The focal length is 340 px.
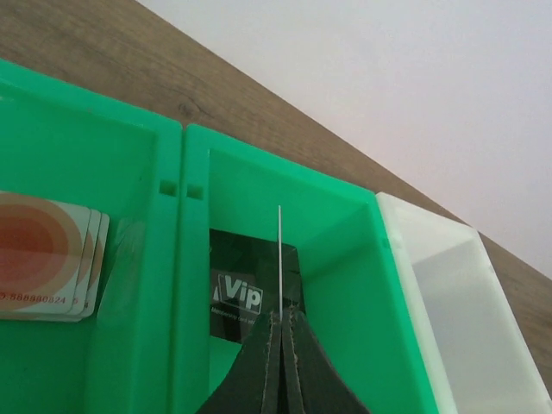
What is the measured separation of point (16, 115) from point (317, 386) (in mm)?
140

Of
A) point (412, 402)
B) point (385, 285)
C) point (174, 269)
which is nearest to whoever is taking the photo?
point (174, 269)

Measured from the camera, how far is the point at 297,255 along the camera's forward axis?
237 mm

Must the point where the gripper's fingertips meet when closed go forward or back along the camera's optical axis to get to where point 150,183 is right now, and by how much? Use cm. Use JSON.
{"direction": "forward", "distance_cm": 3.8}

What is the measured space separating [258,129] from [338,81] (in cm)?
10.1

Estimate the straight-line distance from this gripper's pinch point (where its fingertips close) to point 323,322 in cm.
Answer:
12.0

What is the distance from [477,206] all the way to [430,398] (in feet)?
1.210

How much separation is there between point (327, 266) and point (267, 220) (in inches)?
1.92

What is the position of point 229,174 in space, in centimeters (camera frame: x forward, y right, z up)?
(17.6, -2.6, 1.8)

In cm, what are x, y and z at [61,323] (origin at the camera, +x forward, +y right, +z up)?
(15.1, -9.8, -5.1)

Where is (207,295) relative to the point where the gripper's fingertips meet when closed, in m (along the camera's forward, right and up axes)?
(0.023, -0.026, 0.005)

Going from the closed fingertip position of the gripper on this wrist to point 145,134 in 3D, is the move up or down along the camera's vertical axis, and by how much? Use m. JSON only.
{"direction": "up", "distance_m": 0.067}

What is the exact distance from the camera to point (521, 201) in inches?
16.93

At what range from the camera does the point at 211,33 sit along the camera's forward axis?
1.020 ft

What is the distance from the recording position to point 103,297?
146 millimetres

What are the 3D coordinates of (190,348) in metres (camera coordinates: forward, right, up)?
(0.105, -0.028, -0.043)

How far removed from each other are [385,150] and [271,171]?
0.254 m

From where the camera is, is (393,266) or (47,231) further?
(393,266)

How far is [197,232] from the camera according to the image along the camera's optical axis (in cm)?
12.7

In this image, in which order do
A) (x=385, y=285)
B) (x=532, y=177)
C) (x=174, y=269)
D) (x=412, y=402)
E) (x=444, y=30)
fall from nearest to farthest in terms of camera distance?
(x=174, y=269) → (x=412, y=402) → (x=385, y=285) → (x=444, y=30) → (x=532, y=177)

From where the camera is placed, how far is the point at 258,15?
0.969 feet

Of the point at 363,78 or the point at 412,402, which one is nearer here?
the point at 412,402

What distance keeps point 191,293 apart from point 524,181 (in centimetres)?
44.1

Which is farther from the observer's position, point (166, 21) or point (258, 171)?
point (166, 21)

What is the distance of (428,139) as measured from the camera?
14.72 inches

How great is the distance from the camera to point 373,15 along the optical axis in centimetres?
28.3

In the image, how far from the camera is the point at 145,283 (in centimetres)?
10.8
